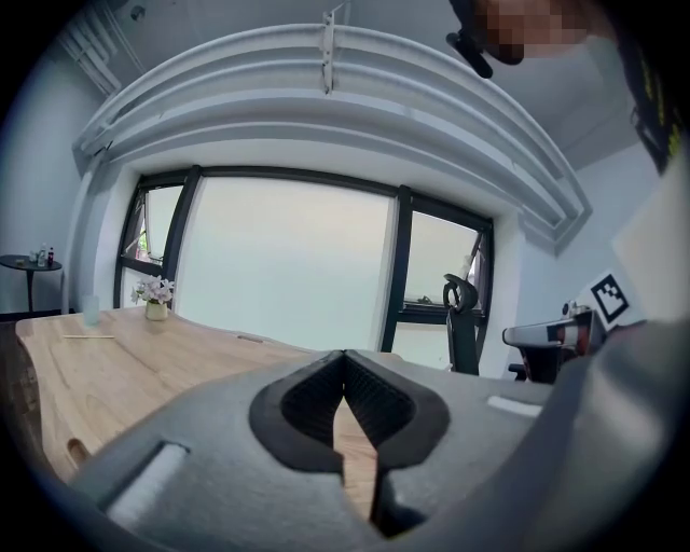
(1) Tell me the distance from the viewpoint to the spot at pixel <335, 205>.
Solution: 1104 mm
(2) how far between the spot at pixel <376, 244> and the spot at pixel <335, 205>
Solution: 401 mm
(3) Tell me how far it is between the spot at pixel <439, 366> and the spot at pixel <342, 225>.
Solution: 1322 mm
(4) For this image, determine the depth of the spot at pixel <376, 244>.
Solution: 1120 mm
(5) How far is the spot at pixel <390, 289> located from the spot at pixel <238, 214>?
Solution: 1196 mm
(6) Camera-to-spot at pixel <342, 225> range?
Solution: 1101 mm
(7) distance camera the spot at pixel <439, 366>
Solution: 1085 mm
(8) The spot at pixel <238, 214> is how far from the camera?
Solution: 1030 mm
